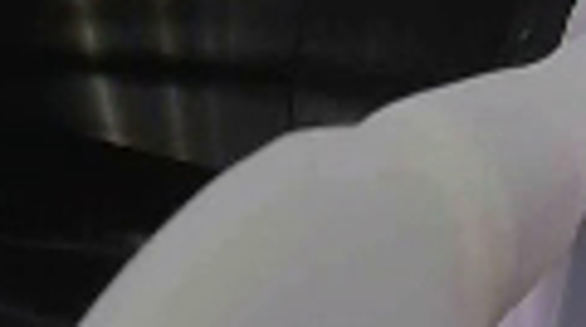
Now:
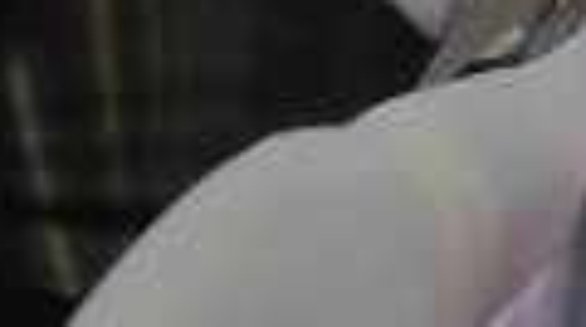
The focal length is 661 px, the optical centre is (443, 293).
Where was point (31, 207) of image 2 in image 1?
[81, 59]
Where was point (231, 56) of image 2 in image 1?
out of view
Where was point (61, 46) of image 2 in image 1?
out of view
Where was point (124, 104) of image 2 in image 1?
out of view
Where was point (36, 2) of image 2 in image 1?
out of view
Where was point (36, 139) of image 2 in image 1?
out of view
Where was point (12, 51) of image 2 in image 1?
out of view
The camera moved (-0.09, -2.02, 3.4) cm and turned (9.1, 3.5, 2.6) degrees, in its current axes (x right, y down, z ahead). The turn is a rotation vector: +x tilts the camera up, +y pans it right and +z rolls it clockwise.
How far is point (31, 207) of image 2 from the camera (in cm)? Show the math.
In image 1: (81, 59)
Lens distortion: too large to triangulate
Estimated depth ≈ 122.1 cm
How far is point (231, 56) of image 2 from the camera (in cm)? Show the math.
In image 1: out of view, so can't triangulate
Estimated depth ≈ 121.2 cm
